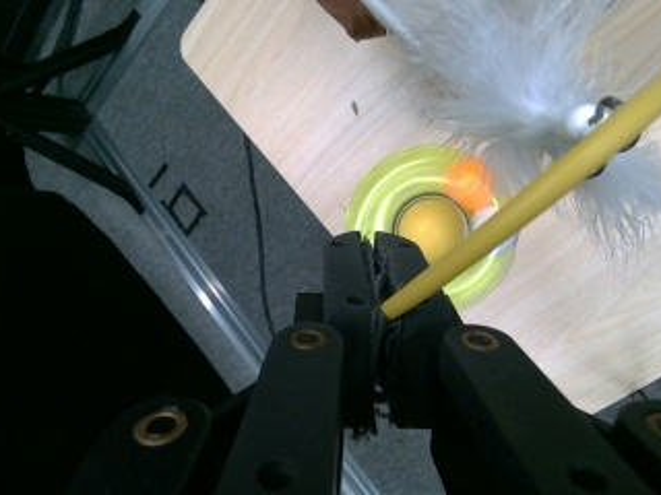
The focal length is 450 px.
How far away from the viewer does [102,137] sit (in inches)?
55.99

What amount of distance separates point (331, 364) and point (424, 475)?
1.32 meters

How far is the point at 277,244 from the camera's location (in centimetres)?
124.1

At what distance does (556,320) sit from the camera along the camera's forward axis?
1.389 ft

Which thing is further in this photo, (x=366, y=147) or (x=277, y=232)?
(x=277, y=232)

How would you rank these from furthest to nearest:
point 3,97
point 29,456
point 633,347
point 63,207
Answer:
point 63,207
point 3,97
point 29,456
point 633,347

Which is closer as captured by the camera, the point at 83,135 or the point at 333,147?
the point at 333,147

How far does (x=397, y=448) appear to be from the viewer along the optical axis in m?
1.23

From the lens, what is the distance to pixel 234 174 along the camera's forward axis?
125.6cm

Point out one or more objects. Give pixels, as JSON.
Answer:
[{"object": "thin yellow flexible wand", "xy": [529, 192]}, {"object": "small orange ball", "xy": [471, 178]}]

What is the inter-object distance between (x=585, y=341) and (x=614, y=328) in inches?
1.05

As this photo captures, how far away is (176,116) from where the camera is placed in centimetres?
130.2

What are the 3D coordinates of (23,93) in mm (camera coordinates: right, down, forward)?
(-862, -433, 1246)

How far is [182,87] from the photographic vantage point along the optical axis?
4.193ft

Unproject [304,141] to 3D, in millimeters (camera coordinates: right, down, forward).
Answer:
(-28, -117, 493)

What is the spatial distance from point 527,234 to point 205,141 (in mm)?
1052

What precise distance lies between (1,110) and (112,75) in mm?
323

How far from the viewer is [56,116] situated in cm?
132.1
